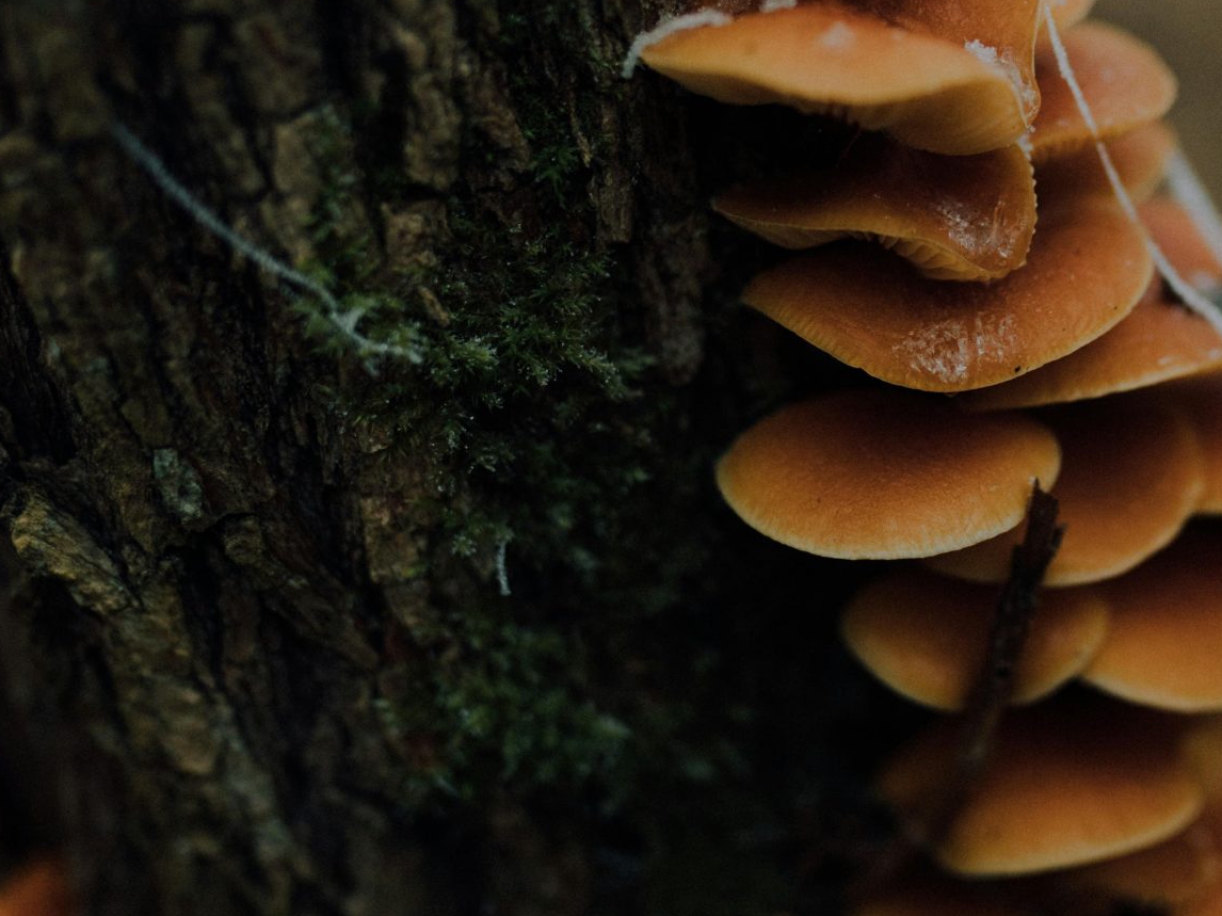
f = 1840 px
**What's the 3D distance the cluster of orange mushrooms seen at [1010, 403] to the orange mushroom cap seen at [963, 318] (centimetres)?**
1.3 cm

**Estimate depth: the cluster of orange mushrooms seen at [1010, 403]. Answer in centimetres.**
18.4 cm

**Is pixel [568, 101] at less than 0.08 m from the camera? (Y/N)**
N

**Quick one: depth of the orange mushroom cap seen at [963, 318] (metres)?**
0.176 m

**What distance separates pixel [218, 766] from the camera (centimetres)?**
19.4 cm

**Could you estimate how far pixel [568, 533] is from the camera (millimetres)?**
189 mm

